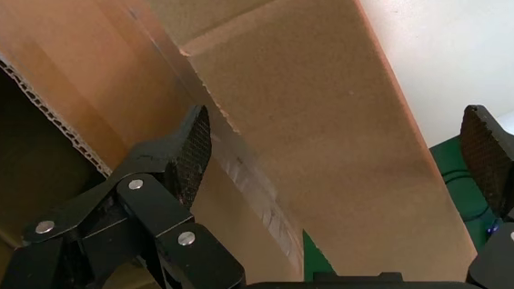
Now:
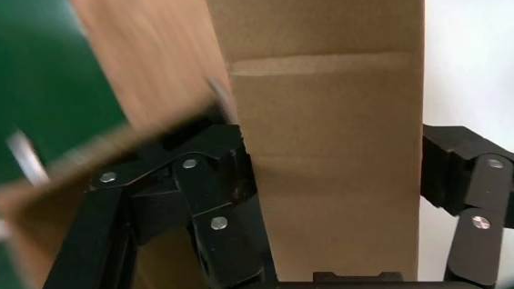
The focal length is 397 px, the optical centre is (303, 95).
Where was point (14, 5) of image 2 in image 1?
out of view
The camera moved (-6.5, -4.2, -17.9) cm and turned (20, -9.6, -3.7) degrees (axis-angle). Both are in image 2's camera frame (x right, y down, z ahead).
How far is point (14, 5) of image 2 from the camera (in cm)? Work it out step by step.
Match in image 1: out of view, so can't triangulate
Depth by eye ~ 53.1 cm
